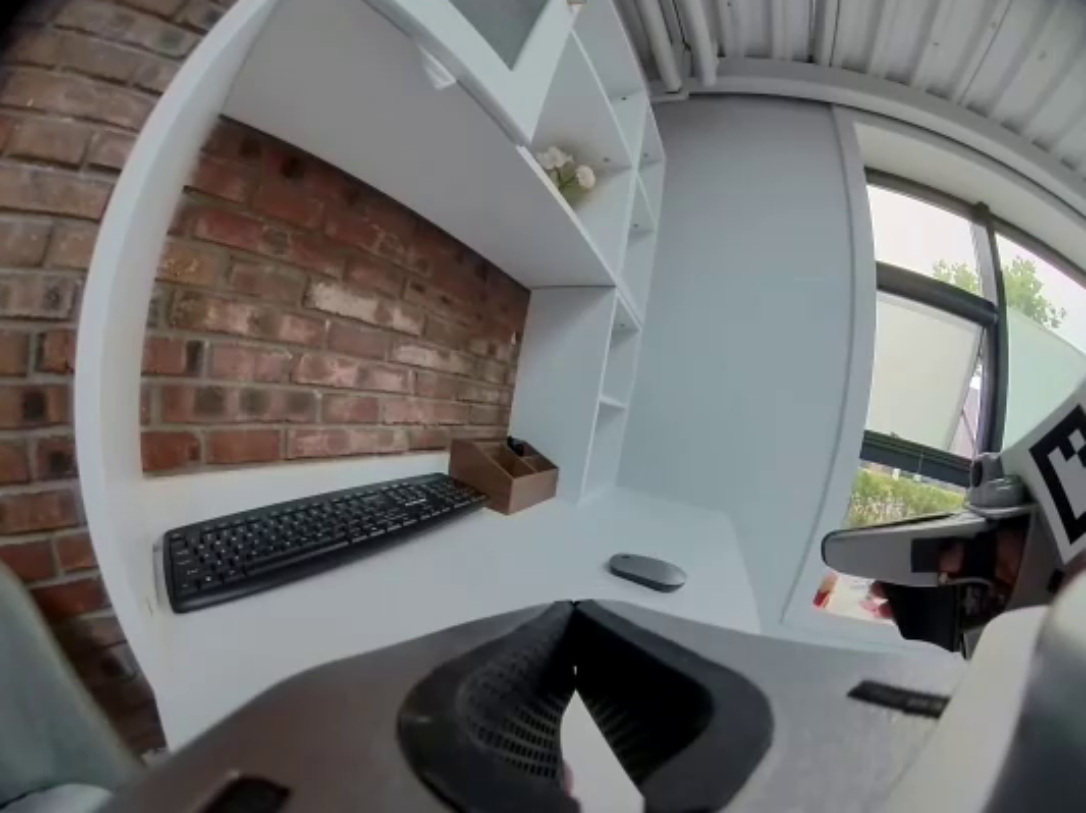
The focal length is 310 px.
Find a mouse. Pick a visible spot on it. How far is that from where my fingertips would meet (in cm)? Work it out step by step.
Where the fingertips would meet: at (589, 594), depth ≈ 11.0 cm
Mouse: at (644, 573), depth ≈ 38.8 cm
Forward = object depth − fingertip depth = 38.8 − 11.0 = 27.8 cm
Right of the fingertips ≈ 9.3 cm
Down from the fingertips ≈ 10.7 cm
Distance = √(forward² + right² + down²) = √(27.8² + 9.3² + 10.7²) = 31.2 cm
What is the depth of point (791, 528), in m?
1.01
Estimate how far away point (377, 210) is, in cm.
40.4
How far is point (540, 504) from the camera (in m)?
0.66
